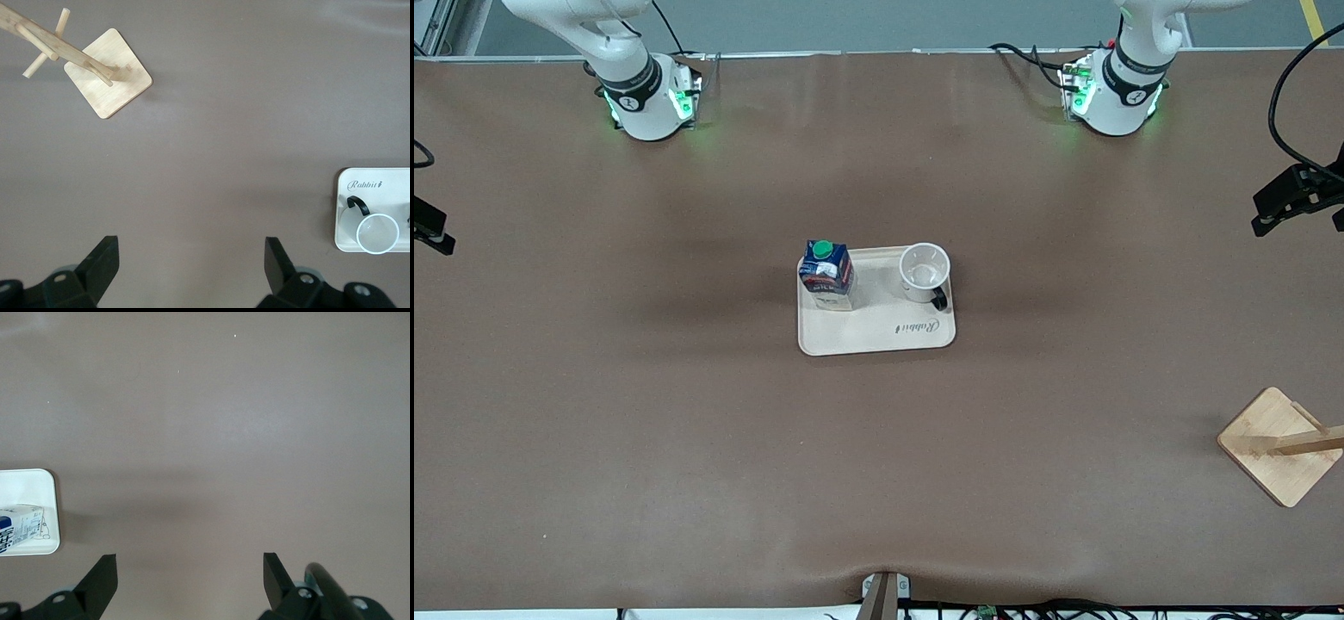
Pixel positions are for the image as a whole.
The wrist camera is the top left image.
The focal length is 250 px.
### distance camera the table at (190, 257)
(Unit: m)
0.657 meters

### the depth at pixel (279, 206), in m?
0.639 meters

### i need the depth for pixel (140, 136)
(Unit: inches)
24.6 inches

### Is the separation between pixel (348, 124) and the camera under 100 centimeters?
yes

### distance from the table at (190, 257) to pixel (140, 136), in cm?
34.1 centimeters

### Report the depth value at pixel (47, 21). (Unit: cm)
59.8 centimeters

